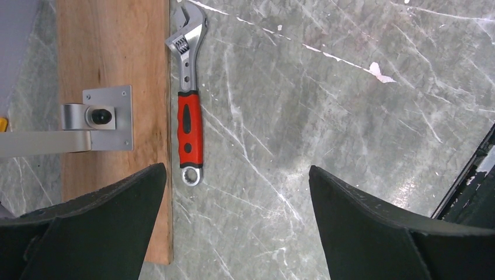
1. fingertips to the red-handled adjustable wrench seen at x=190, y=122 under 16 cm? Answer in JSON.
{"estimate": false}
